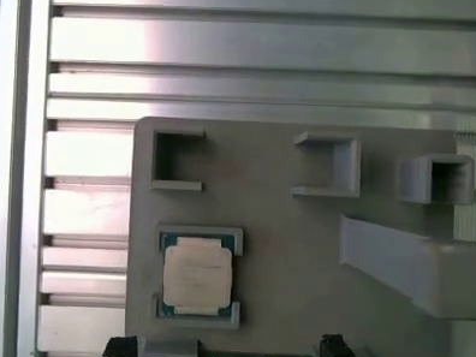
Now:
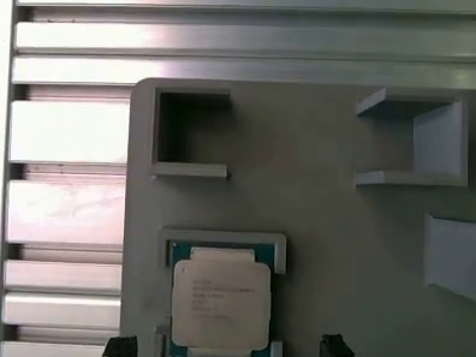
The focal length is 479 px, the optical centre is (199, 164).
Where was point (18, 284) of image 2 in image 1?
[52, 264]
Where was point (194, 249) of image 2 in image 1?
[179, 238]
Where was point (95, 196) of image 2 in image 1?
[108, 200]
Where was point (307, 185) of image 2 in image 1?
[258, 194]
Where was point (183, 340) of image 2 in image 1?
[171, 301]
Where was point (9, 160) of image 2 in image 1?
[44, 175]
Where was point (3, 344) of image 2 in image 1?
[40, 307]
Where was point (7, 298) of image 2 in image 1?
[44, 274]
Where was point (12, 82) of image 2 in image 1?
[46, 117]
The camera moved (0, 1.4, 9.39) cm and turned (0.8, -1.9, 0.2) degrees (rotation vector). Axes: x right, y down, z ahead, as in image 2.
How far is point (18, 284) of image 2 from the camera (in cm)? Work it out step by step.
Same point in image 1: (52, 264)
Lens distortion: small
Without the rotation = (52, 264) rotated by (-0.8, 1.9, -0.2) degrees = (69, 270)
Disparity in x = 69 - 18 = 51 px
Pixels from centre = 69 - 199 = -130 px
Depth = (focal length × move right - pixels from centre × move ahead) / disparity = (479 × 0 - (-130) × 9.39) / 51 = (0 - (-1220.7)) / 51 = 1220.7 / 51 = 23.9 cm
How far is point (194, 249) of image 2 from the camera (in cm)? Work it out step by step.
Same point in image 1: (179, 238)
Lens distortion: small
Without the rotation = (179, 238) rotated by (-0.8, 1.9, -0.2) degrees = (195, 245)
Disparity in y = 245 - 249 = -4 px, too small to triangulate
Depth by eye ≈ 21.3 cm
